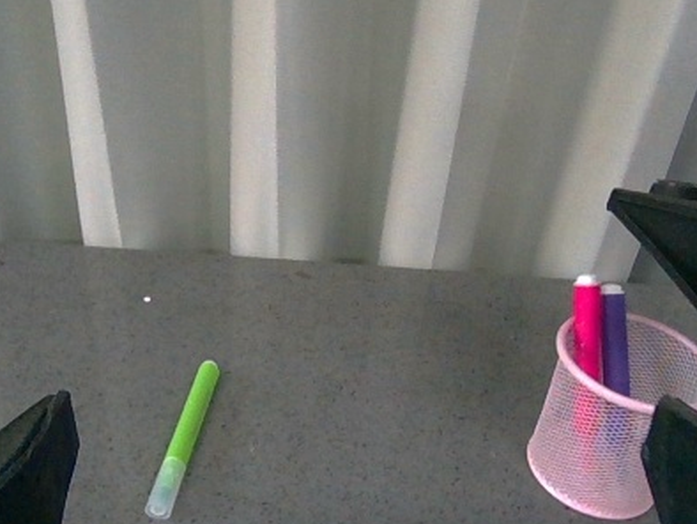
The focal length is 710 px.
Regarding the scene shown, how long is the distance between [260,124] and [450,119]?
0.520 ft

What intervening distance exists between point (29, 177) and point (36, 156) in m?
0.025

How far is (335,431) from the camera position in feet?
1.586

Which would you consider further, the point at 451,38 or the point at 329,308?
the point at 329,308

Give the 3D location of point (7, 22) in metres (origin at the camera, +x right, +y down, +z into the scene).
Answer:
(-0.293, -0.207, 0.587)

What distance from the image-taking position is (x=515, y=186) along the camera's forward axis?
68.5cm

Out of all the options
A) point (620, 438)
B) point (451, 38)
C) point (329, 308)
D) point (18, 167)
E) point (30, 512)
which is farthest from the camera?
point (18, 167)

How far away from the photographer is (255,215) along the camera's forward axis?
0.657 metres

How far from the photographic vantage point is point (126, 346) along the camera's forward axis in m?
0.541

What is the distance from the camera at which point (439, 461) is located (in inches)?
18.44

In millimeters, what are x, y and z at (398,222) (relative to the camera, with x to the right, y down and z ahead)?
(46, -37, 665)

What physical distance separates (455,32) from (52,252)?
412 millimetres

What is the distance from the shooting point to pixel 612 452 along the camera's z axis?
0.414 metres

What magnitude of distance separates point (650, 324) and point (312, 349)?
243 mm

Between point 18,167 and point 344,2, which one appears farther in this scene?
point 18,167

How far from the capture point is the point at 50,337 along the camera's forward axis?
541mm

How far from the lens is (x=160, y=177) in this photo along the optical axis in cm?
65.6

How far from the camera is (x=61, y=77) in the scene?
606 millimetres

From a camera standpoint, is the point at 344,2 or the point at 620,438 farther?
the point at 344,2

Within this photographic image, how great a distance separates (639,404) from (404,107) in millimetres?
323

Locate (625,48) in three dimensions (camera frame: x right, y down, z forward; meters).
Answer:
(0.220, -0.170, 0.585)

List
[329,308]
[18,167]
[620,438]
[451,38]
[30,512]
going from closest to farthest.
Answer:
1. [30,512]
2. [620,438]
3. [451,38]
4. [329,308]
5. [18,167]

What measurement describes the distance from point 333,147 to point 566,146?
0.210 metres
